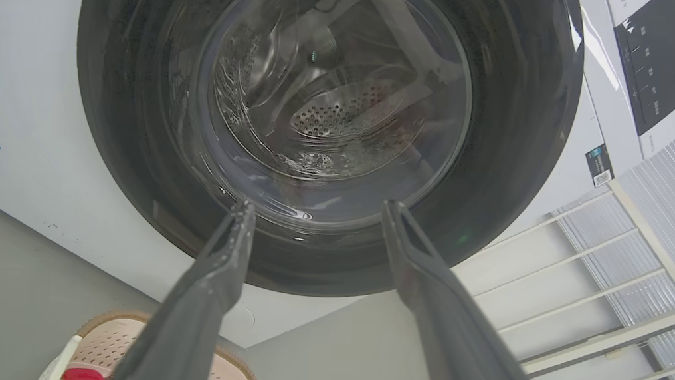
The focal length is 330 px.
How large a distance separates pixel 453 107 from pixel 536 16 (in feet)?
0.358

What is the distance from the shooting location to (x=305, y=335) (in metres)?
0.888

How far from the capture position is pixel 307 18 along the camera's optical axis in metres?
0.339

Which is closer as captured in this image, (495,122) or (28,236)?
(495,122)

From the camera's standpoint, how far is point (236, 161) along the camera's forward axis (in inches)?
16.55

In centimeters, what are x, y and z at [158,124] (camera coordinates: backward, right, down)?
(-34.9, -19.7, -7.3)

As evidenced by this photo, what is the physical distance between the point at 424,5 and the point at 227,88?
9.08 inches

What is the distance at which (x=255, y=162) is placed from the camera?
43.7 cm

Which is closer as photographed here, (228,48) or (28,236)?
(228,48)

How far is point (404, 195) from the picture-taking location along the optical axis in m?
0.421

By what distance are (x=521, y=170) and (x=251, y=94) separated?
1.070 feet

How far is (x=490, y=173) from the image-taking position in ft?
1.225

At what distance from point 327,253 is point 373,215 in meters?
0.083

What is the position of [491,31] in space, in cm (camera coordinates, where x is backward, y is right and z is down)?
(-29.2, 13.8, -14.2)

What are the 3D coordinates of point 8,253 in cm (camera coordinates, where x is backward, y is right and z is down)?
(-44.9, -49.2, 9.6)

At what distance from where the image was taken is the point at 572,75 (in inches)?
12.04

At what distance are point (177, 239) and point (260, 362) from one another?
1.468 feet

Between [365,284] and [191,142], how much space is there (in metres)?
0.294

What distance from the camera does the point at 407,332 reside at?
4.592 feet

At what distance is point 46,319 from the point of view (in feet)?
1.467
